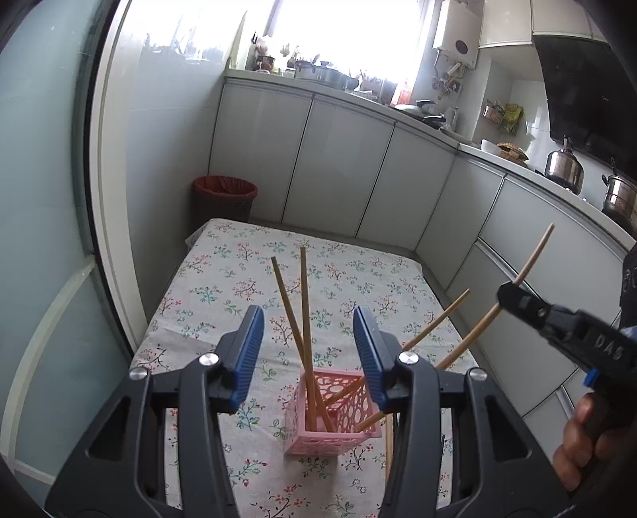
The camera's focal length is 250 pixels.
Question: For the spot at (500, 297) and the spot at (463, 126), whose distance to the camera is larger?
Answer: spot at (463, 126)

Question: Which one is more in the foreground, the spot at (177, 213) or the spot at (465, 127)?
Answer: spot at (177, 213)

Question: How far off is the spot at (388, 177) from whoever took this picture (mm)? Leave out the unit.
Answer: 1118

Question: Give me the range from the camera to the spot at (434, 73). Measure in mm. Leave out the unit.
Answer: 1227

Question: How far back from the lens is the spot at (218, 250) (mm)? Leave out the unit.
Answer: 493

